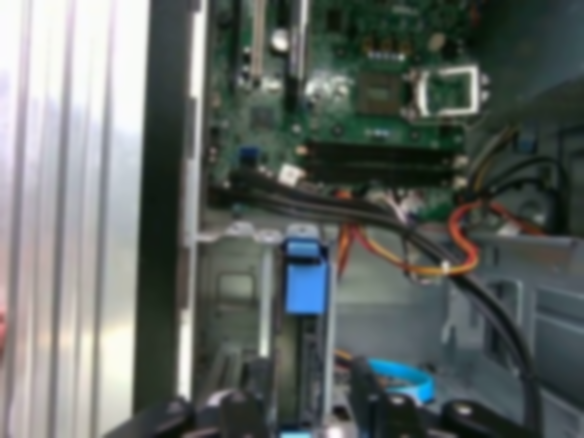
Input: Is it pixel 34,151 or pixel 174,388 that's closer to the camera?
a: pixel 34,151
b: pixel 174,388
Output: b
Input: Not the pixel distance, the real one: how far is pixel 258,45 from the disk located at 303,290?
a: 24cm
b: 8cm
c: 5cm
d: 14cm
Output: a
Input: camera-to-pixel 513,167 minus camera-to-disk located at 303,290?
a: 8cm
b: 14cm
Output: b
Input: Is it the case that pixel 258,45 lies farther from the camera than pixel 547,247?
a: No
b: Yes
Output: b
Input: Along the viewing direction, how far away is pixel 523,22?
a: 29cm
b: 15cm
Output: a
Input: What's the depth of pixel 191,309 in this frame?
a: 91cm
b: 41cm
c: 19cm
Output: c
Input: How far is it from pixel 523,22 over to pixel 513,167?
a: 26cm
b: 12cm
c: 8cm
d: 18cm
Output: b
